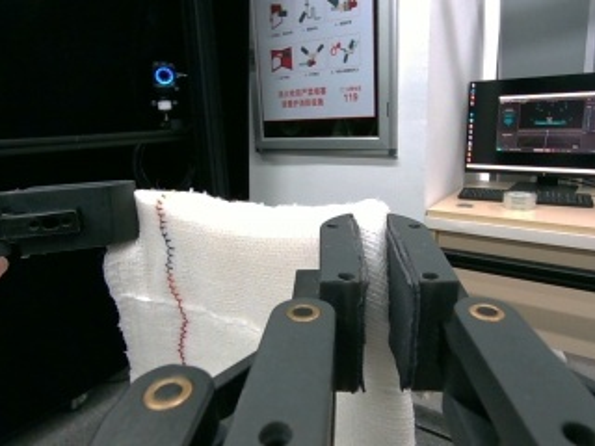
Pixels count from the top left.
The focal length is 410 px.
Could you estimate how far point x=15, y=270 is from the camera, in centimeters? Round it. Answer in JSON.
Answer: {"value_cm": 136}
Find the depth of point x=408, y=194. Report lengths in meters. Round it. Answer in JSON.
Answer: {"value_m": 1.34}
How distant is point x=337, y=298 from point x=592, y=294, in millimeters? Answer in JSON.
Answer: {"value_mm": 1354}
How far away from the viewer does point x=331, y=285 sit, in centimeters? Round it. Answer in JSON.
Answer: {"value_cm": 8}
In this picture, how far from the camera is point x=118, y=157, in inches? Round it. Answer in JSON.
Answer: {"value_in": 54}
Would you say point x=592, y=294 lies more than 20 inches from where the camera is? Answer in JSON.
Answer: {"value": true}
